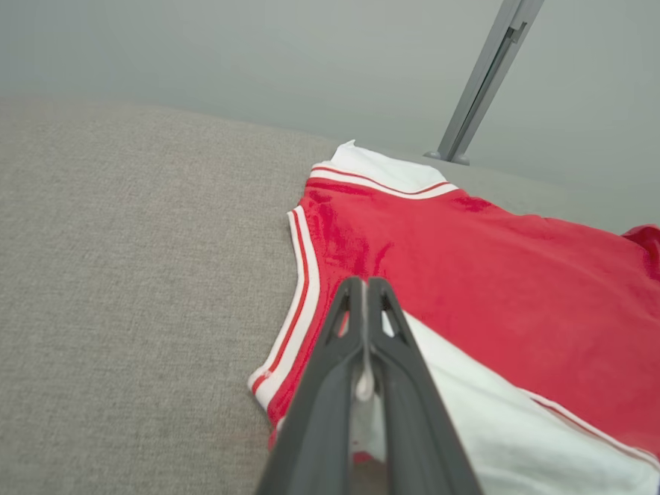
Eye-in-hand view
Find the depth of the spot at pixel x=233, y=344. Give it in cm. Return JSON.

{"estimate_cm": 22.3}

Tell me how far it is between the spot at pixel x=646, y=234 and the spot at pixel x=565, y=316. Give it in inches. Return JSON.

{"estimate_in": 6.7}

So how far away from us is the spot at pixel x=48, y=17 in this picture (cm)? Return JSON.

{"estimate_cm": 61.4}

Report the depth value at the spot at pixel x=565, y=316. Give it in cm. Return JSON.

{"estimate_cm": 27.7}

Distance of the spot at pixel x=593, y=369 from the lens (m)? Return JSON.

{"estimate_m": 0.244}

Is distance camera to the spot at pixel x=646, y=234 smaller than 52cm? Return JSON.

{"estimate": true}

